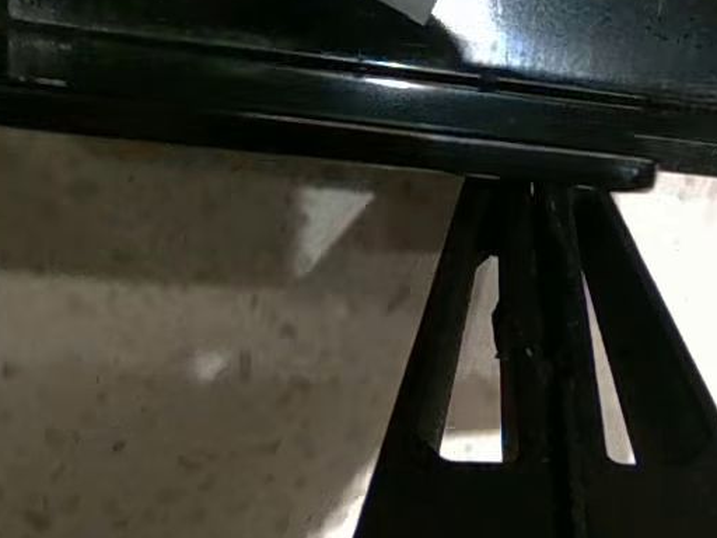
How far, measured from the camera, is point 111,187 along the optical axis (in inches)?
5.86

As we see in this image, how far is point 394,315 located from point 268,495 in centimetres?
4.0

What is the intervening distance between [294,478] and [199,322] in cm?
3.4

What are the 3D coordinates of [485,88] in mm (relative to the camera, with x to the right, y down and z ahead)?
(19, -27, 134)

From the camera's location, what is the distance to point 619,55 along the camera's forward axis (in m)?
0.139

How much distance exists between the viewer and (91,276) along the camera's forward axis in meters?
0.153

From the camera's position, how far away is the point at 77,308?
15.4 cm

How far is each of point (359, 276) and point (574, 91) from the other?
4.8 cm

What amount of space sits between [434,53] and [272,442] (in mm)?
74

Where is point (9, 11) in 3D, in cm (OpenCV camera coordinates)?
(-4.9, -3.7, 13.3)

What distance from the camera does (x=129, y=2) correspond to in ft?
0.444

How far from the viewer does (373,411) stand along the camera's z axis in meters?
0.166

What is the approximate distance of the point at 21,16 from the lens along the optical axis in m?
0.134

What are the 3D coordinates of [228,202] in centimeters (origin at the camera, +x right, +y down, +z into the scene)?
(-2.1, -1.1, 15.2)

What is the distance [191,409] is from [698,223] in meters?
0.097

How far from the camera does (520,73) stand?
0.140 metres

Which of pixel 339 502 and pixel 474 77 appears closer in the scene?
pixel 474 77

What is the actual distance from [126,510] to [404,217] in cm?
7.1

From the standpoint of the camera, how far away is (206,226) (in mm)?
153
